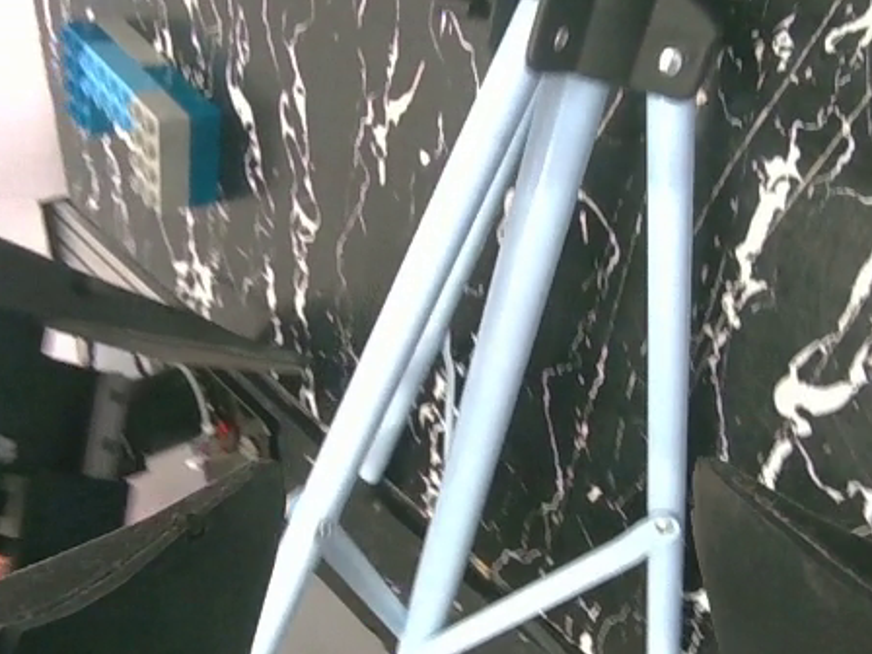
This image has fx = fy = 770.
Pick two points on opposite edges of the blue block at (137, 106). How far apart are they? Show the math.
True size ~ 13.9 cm
Edge pixels: (63, 30), (219, 190)
Size in the image = sqrt((219 - 63)**2 + (190 - 30)**2) = 223 px
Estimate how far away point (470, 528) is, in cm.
29.0
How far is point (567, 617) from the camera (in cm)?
37.0
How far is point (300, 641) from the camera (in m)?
0.64
